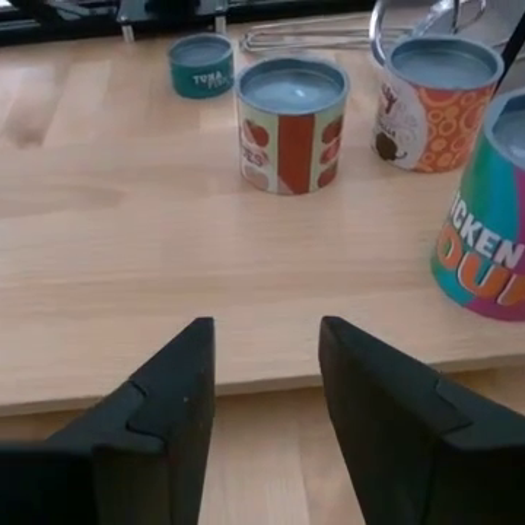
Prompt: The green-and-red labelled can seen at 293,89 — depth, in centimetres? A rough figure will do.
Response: 28 centimetres

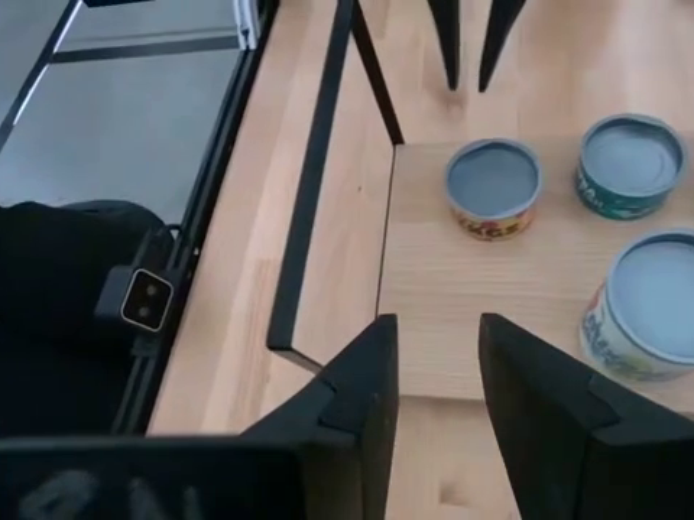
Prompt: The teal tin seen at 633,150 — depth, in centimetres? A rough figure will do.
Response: 31 centimetres

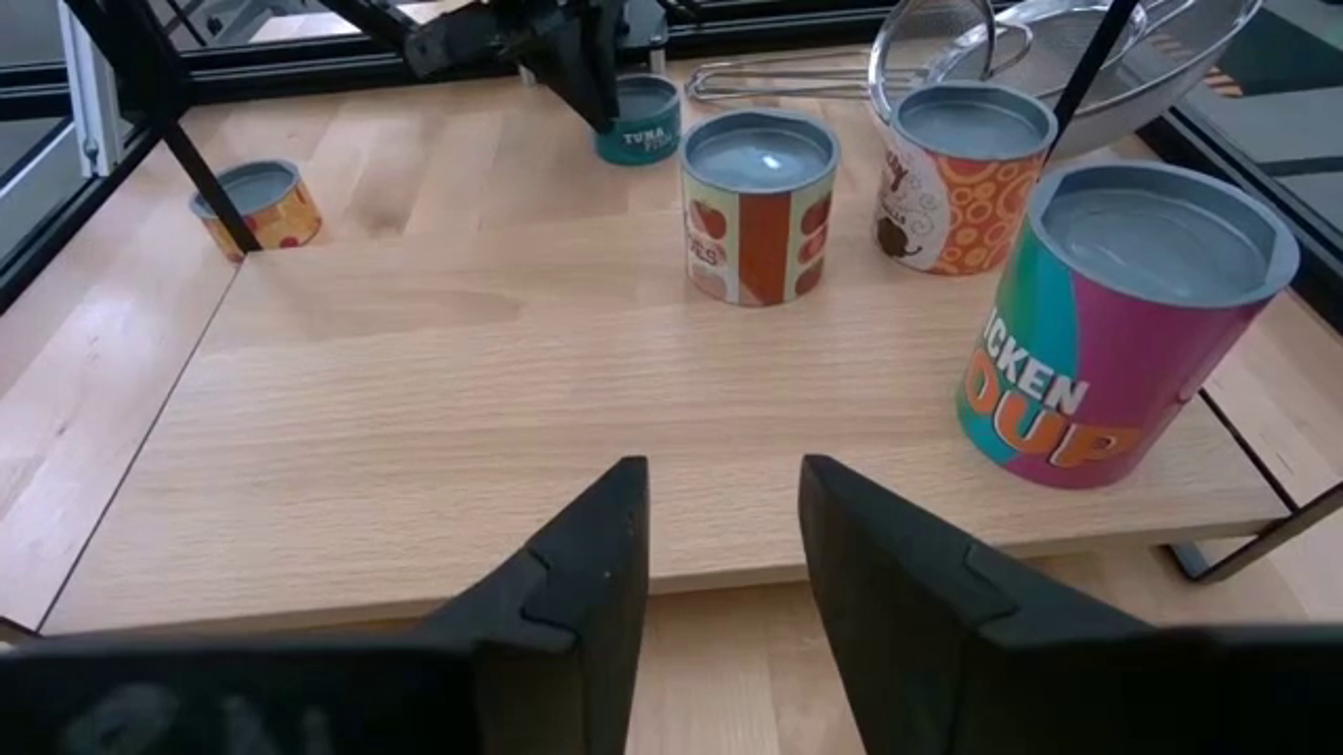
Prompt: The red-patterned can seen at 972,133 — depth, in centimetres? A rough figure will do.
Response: 29 centimetres

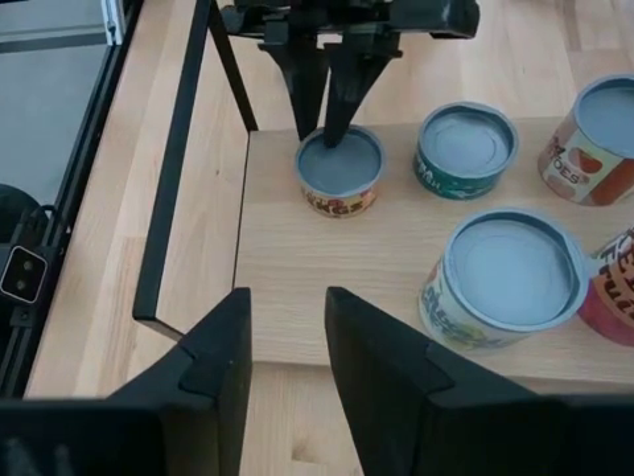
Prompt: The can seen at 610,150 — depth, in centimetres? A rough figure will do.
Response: 25 centimetres

